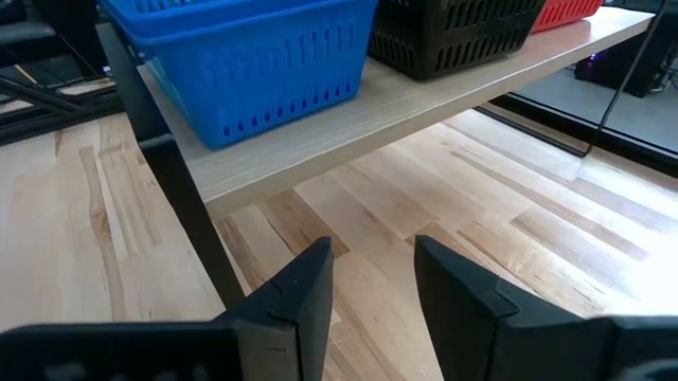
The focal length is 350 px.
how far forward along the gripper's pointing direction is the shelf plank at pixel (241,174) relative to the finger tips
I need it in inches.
The shelf plank at pixel (241,174): 2.1in.
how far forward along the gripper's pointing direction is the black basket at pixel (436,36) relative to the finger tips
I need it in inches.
The black basket at pixel (436,36): 4.5in.
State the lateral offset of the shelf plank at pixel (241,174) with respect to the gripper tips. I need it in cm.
Looks like 5.8cm to the left.
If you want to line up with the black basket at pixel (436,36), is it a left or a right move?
Right, that's it.
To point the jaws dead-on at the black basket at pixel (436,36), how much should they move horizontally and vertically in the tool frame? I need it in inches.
Move 1.5in to the right and 2.7in up.
